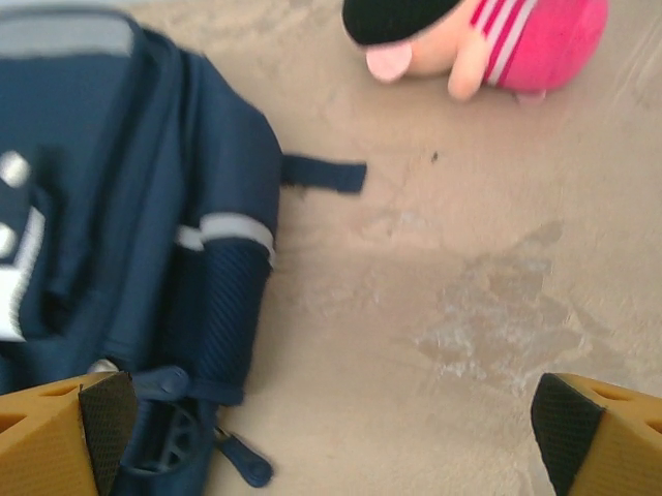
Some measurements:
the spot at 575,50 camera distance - 26cm
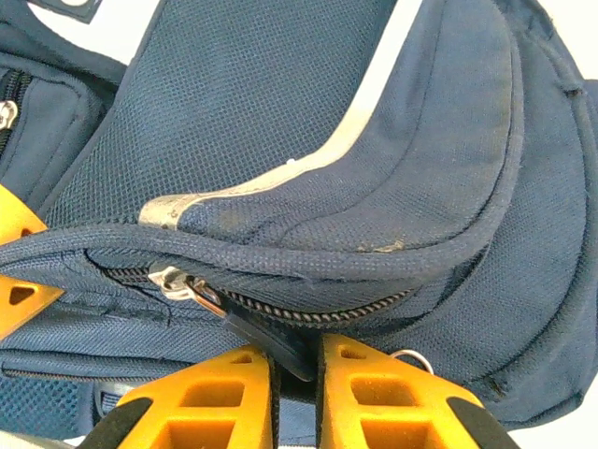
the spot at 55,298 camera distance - 10cm
